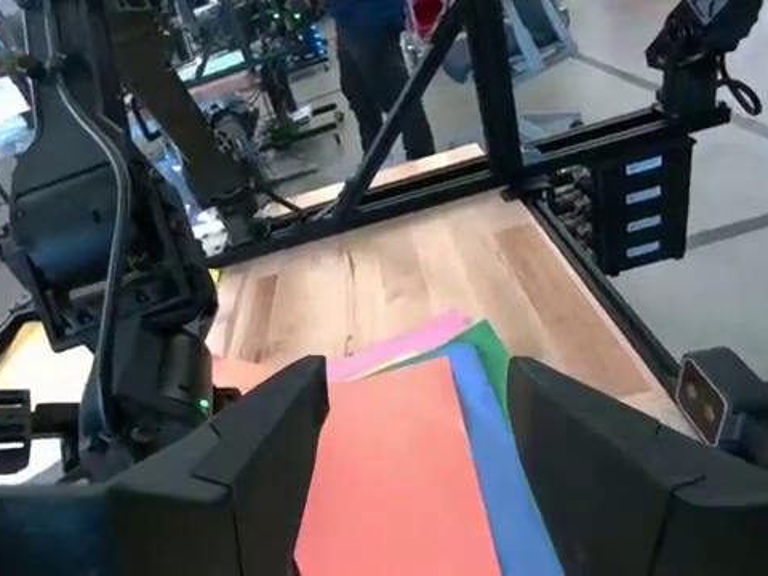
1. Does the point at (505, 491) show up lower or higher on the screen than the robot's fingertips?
lower
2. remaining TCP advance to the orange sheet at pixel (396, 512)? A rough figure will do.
18 cm
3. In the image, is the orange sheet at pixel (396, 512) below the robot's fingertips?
yes
